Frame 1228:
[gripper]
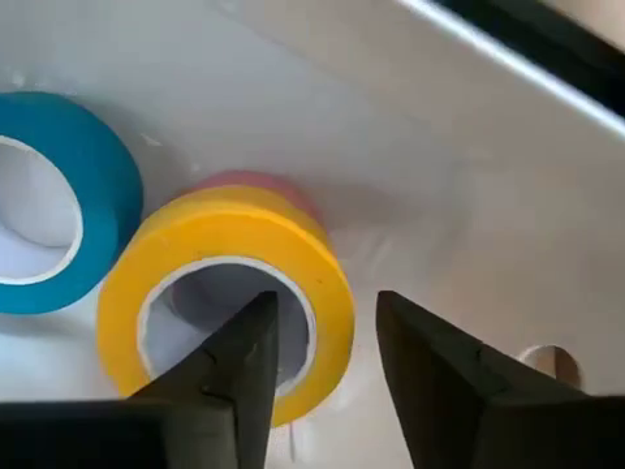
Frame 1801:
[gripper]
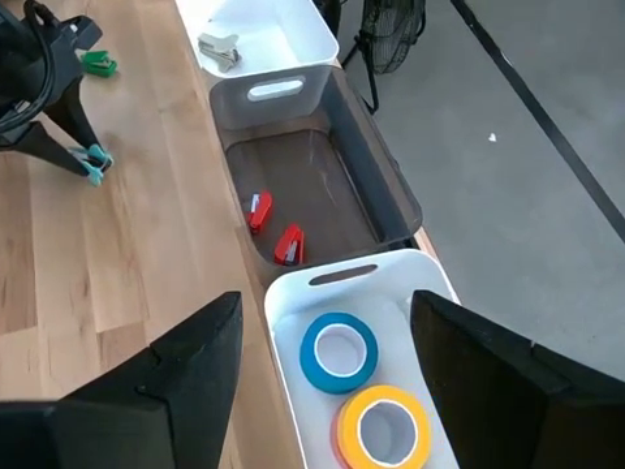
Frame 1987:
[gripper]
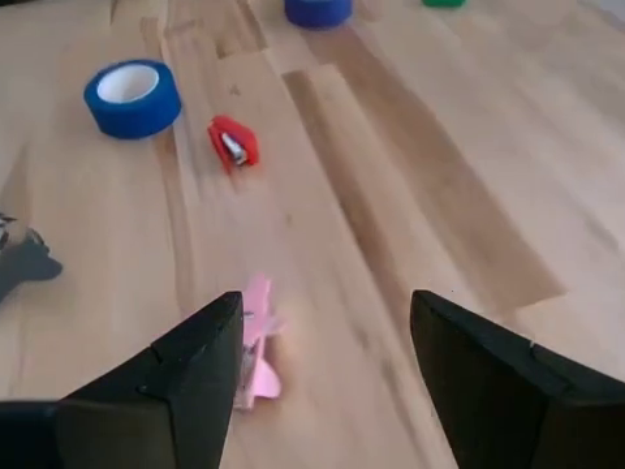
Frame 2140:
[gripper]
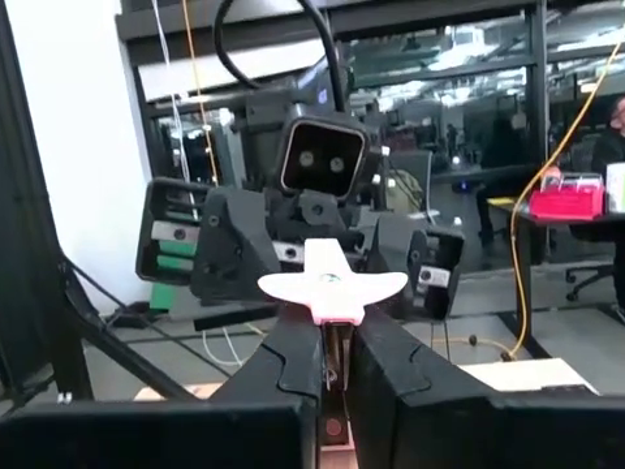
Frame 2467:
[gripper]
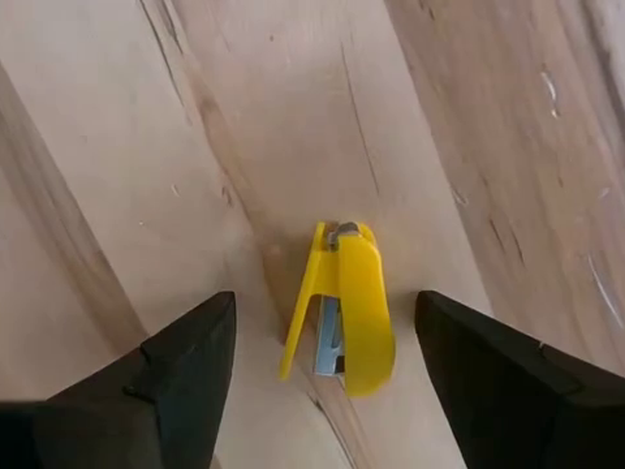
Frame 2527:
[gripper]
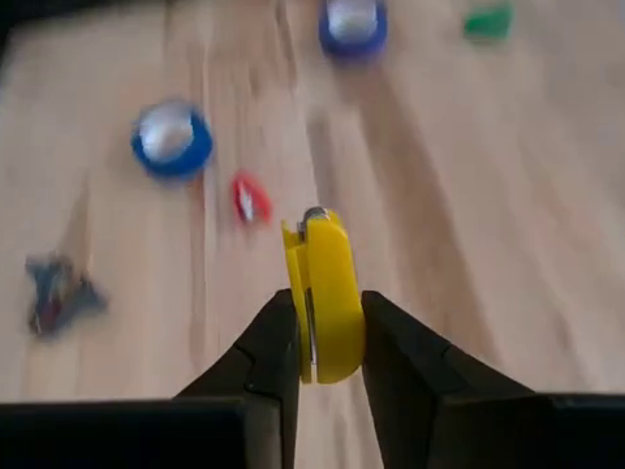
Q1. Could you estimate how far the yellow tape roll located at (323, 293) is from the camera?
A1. 9.4 centimetres

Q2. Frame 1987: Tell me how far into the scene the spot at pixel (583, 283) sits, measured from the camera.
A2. 21.4 centimetres

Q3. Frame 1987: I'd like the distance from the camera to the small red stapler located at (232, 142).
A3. 26.4 centimetres

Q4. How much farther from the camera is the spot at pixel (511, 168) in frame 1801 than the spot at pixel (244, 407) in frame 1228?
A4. 162.6 centimetres

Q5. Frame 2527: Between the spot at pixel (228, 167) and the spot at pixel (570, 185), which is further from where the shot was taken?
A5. The spot at pixel (228, 167)

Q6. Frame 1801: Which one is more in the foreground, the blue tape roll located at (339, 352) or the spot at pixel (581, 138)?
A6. The blue tape roll located at (339, 352)

